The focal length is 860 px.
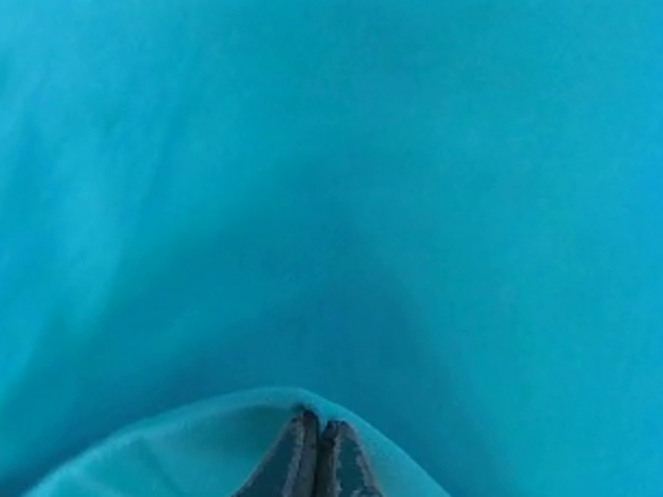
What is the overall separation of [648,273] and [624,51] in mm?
73

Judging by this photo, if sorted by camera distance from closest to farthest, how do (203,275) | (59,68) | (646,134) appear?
(59,68), (203,275), (646,134)

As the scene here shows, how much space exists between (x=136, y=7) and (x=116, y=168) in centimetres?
4.3

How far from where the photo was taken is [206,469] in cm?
25.4

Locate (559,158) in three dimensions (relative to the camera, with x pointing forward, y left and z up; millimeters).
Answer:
(269, -71, 28)

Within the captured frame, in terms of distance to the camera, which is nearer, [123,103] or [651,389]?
[123,103]

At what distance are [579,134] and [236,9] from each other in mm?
111

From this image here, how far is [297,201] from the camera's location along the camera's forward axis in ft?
0.832

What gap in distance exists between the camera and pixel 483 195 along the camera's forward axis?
265 millimetres

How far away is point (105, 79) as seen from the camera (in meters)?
0.234

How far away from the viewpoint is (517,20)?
25.8 centimetres

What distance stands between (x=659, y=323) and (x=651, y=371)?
1.7 centimetres

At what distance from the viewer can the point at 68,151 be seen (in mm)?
235

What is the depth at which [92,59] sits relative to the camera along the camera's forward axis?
23.2cm

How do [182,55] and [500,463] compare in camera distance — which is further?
[500,463]

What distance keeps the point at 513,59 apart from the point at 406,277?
2.85 inches

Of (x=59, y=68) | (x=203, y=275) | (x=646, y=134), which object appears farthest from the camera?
(x=646, y=134)

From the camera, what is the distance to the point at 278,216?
0.253m

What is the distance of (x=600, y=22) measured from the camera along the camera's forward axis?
10.40 inches

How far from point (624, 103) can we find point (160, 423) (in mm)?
174

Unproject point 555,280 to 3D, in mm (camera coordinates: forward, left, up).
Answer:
(276, -73, -10)

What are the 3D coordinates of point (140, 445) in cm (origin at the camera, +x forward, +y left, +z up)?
(24.8, 5.6, -5.8)

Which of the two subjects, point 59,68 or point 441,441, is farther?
point 441,441
